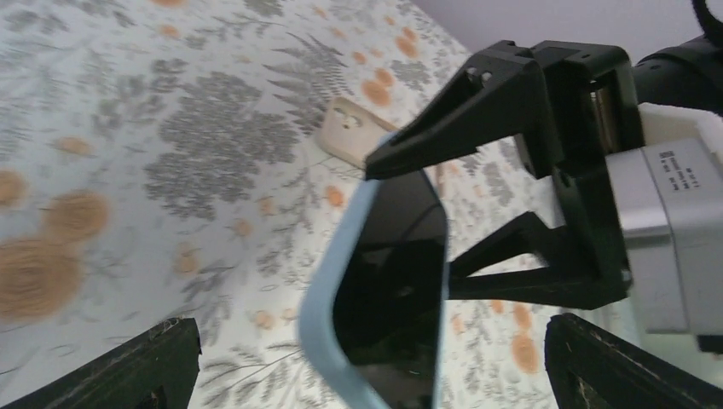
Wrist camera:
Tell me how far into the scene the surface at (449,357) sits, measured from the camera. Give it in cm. 31.9
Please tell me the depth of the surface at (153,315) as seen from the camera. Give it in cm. 21.7
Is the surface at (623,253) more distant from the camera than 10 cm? yes
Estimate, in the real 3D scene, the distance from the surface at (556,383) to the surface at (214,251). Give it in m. 0.224
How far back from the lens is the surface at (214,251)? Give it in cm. 25.4
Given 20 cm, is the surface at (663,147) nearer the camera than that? yes
